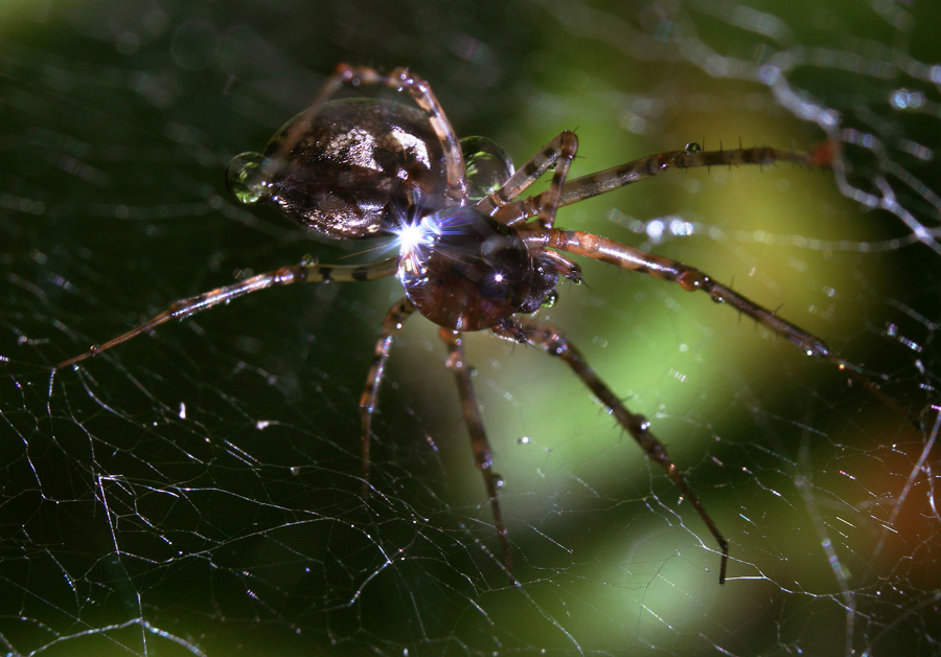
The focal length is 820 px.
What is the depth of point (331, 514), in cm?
1.4
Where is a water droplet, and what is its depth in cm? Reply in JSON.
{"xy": [485, 165], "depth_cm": 1.6}
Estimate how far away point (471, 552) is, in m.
0.013
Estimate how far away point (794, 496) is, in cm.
1.4
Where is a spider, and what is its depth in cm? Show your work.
Position in the image: (463, 241)
Edge pixels: (231, 165), (858, 372)
Size in the image = sqrt((858 - 231)^2 + (372 - 165)^2) = 660 px
True size: about 1.2 cm
Depth = focal length * true size / size in the image = 820 * 1.2 / 660 = 1.5 cm
